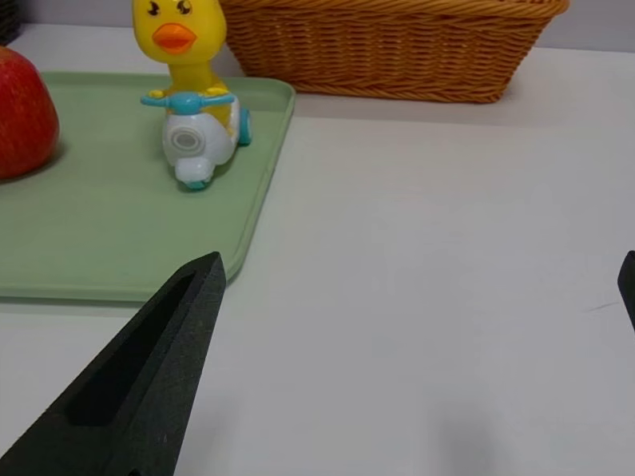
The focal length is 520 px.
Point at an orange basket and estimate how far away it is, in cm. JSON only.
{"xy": [437, 50], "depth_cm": 40.6}
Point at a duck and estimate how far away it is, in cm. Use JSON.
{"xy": [177, 25], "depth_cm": 28.1}
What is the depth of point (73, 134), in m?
0.380
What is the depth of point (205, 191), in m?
0.331
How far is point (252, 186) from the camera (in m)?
0.337
